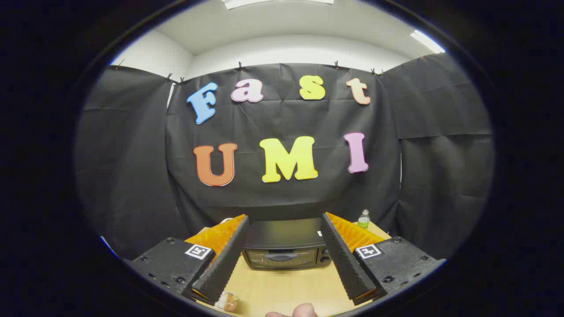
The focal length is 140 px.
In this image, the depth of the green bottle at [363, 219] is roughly 571 millimeters.
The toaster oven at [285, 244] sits 423 millimeters from the camera.
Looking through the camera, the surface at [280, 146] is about 909 millimeters away.
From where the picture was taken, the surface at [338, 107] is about 955 millimeters away.
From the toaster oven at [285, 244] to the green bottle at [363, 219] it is 415 millimeters.
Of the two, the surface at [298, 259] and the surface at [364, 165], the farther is the surface at [364, 165].
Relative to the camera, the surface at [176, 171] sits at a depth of 771 millimeters.
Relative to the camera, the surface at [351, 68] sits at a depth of 991 millimeters.
